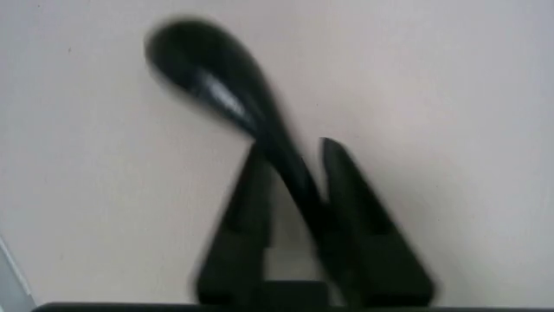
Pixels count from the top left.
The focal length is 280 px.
[request] From this vantage point, how far off is the surface at column 426, row 171, in cm?
[reply] 14.8 cm.
[request] The surface at column 161, row 201 is how far from the surface at column 80, row 219, in cm?
[reply] Looks like 3.6 cm.
[request] What is the Euclidean distance between the surface at column 426, row 171 and the surface at column 322, row 131, in cm?
[reply] The distance is about 6.0 cm.
[request] Guess how far the surface at column 322, row 131 is from the lens. Report lengths in cm.
[reply] It's about 14.4 cm away.
